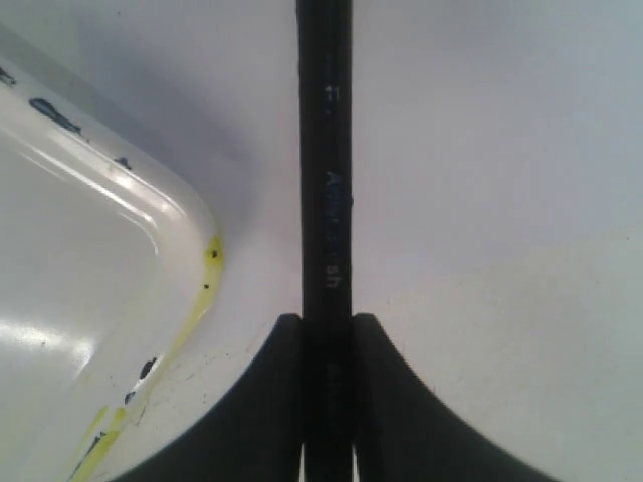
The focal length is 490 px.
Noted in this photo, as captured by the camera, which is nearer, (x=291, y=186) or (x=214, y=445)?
(x=214, y=445)

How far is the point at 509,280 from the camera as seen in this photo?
0.634ft

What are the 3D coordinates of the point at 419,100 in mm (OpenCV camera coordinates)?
(34, -40, 168)

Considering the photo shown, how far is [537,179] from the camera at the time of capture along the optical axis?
7.36 inches

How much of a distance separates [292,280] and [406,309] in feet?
0.150

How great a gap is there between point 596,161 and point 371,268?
98 mm

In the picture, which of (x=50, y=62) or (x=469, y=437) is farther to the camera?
(x=50, y=62)

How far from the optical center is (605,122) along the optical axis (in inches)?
7.49

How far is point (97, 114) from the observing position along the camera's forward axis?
0.141 meters

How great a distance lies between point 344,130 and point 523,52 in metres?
0.108

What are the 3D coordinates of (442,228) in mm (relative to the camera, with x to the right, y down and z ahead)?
(45, 4, 180)

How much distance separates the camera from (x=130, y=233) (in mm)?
147

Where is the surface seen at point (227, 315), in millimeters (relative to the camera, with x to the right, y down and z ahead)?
(-31, 32, 165)

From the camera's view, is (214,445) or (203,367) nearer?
(214,445)

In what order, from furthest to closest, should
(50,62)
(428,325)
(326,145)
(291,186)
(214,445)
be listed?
(428,325), (291,186), (50,62), (326,145), (214,445)

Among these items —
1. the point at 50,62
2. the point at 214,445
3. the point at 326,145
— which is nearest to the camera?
the point at 214,445

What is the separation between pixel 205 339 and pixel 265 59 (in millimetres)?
92

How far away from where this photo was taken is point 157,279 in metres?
0.151

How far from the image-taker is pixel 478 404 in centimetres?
20.2

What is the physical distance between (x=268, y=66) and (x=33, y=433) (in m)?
0.134

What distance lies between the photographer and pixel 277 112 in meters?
0.155

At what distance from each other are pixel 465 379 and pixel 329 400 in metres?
0.111

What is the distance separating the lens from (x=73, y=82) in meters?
0.138
